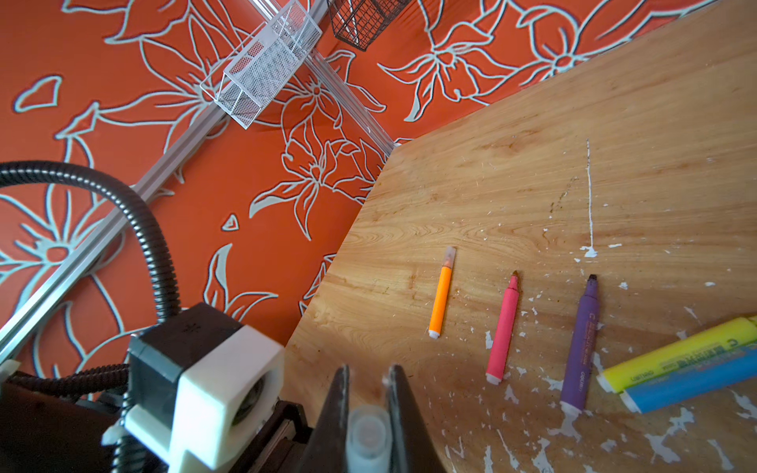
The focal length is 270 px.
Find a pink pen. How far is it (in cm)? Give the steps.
Location: (503, 332)
Endpoints: (493, 383), (515, 272)
Span in the image = sqrt((515 - 493)^2 + (383 - 272)^2) = 113 px
Physical span: about 12.0 cm
Distance = focal length * physical span / span in the image = 270 * 12.0 / 113 = 28.7 cm
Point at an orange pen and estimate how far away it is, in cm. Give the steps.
Location: (440, 302)
Endpoints: (433, 338), (452, 247)
Span in the image = sqrt((452 - 433)^2 + (338 - 247)^2) = 93 px
Physical span: about 13.6 cm
Distance = focal length * physical span / span in the image = 270 * 13.6 / 93 = 39.5 cm
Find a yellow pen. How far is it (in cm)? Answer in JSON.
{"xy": [675, 351], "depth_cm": 19.4}
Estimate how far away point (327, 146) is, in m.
0.79
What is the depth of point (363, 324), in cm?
48.4
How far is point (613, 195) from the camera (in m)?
0.30
